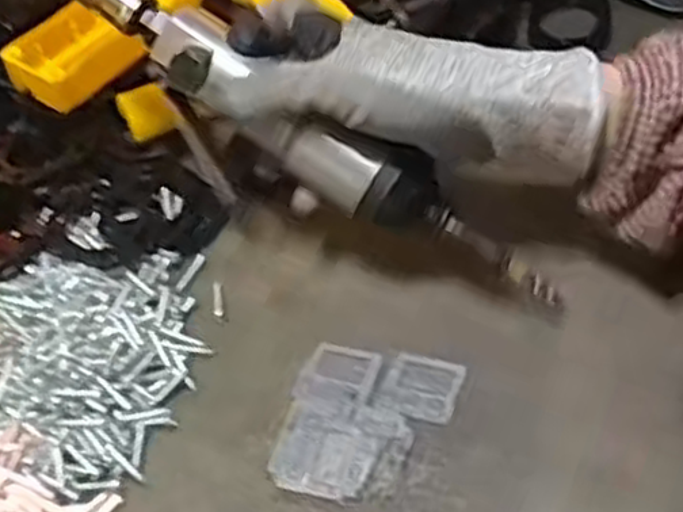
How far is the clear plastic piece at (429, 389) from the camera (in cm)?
40.7
